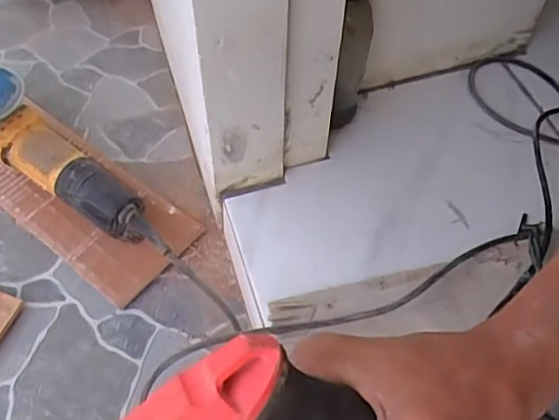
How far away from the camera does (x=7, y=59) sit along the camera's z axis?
84.1 centimetres

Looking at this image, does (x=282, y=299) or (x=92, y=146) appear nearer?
(x=282, y=299)

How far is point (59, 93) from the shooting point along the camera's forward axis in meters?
0.810

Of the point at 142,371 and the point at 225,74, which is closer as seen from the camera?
the point at 225,74

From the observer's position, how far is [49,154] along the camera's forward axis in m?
0.661

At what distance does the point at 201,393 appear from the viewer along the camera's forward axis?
0.181 meters

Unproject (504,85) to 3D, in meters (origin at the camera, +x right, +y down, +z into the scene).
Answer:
(0.284, -0.157, 0.737)

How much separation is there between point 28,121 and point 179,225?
0.709ft

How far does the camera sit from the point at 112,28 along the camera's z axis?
2.905ft

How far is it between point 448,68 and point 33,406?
2.002 ft

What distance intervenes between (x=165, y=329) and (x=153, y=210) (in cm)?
15.0

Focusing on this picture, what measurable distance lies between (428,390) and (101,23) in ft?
2.747

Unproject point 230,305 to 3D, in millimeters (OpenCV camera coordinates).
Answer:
(-53, 103, 631)

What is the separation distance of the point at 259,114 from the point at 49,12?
21.44 inches

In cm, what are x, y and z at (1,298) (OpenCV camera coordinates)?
(-29.6, 9.4, 61.9)

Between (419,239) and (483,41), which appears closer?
(419,239)

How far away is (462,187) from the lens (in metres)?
0.648

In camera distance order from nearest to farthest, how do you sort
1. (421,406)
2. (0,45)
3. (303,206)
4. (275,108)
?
(421,406) → (275,108) → (303,206) → (0,45)

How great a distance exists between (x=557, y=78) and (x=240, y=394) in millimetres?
732

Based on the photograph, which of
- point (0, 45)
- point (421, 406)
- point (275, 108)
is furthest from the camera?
point (0, 45)

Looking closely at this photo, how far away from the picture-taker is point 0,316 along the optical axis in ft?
1.995

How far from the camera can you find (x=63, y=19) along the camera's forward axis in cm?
90.0

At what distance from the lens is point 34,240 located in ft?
2.214
